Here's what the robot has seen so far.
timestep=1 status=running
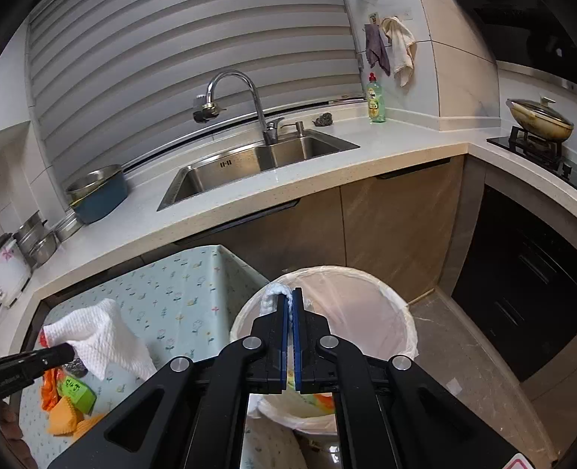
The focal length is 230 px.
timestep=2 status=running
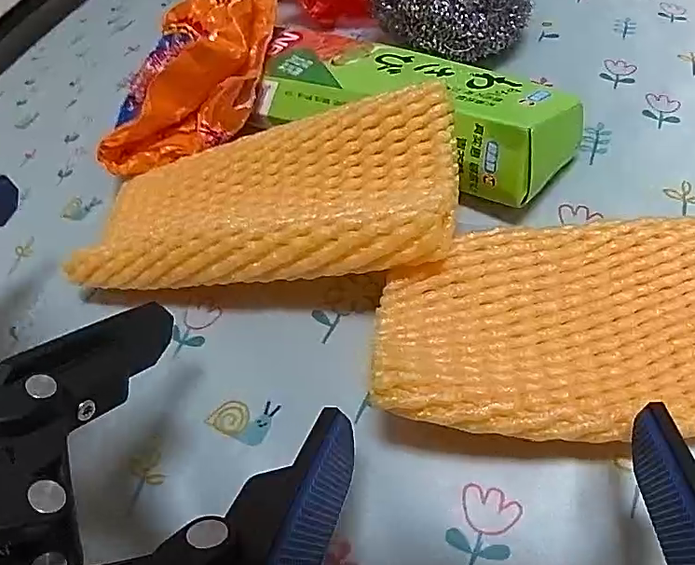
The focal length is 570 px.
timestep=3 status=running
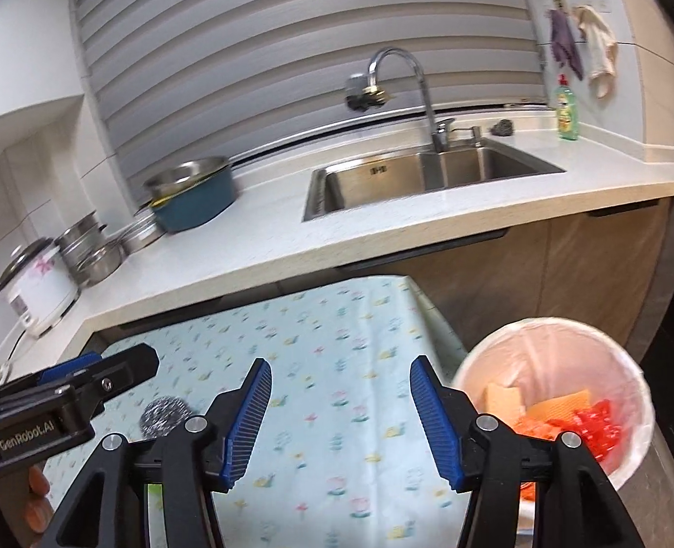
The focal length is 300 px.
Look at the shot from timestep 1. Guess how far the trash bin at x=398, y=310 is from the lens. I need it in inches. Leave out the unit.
11.0

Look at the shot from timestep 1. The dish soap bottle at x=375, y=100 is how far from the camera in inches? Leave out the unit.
31.1

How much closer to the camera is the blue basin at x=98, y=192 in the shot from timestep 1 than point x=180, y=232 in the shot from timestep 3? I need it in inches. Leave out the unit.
7.2

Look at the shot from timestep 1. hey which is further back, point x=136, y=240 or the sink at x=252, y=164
sink at x=252, y=164

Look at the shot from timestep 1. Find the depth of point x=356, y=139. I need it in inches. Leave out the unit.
26.0

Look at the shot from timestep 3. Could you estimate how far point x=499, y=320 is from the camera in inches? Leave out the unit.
22.4

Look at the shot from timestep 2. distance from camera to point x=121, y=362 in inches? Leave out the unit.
4.9

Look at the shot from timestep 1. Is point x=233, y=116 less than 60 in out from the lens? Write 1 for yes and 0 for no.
1

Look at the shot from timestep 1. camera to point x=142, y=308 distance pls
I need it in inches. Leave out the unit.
13.6

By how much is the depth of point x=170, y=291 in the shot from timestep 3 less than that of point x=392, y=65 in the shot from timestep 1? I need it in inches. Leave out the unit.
8.3

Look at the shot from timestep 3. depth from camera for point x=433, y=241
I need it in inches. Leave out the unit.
17.7

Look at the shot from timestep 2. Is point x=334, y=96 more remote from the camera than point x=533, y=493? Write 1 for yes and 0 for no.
1

